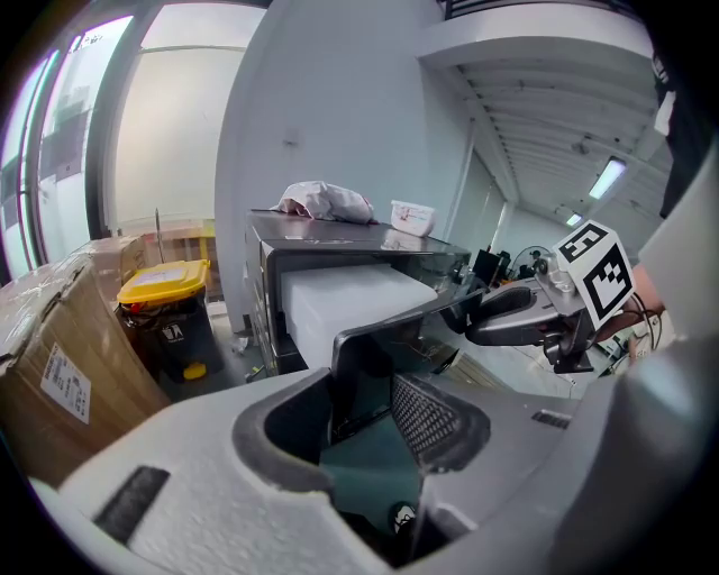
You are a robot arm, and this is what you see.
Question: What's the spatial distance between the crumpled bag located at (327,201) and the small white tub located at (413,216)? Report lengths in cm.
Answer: Approximately 27.5 cm

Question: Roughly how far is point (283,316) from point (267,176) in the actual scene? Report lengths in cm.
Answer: Approximately 92.4 cm

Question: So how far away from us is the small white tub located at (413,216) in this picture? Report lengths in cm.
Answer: Approximately 50.8 cm

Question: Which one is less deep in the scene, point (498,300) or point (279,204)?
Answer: Point (498,300)

